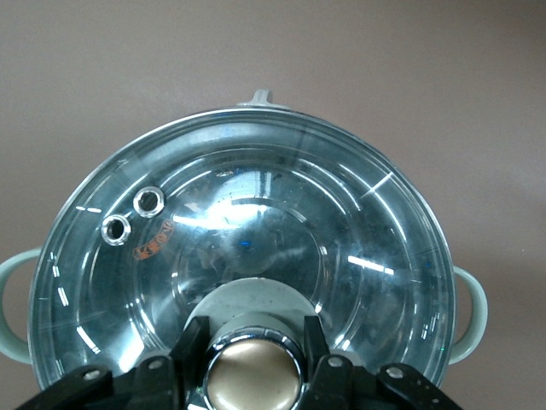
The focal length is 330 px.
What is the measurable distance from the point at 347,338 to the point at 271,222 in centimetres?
8.9

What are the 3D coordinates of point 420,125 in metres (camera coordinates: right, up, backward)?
(0.143, 0.083, -0.326)

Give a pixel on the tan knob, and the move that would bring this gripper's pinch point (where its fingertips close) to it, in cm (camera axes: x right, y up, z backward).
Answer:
(253,383), offset (0.2, -0.7, 3.3)

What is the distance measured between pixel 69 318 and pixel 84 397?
0.356 ft

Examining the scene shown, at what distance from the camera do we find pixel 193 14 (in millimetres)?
298

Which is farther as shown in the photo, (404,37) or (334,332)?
(404,37)

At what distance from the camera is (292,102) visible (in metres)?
0.31

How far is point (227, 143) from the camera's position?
7.54 inches

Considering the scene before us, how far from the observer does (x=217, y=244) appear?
0.22 m

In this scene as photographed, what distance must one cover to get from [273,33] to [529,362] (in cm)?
43.7

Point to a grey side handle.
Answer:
(473, 310)

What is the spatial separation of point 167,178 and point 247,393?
121 mm

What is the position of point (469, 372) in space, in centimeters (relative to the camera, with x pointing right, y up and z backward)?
(21.0, -17.7, -35.4)

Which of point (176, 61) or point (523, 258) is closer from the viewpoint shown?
point (176, 61)

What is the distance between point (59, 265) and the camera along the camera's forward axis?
0.591ft

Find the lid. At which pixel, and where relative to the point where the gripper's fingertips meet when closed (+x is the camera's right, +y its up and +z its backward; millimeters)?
(257, 214), offset (-2, 58, -53)

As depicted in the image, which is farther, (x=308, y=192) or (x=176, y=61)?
(x=176, y=61)

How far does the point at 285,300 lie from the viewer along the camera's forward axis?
0.521 feet

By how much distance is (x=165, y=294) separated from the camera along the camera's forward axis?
0.21 m

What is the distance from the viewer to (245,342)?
0.433 ft
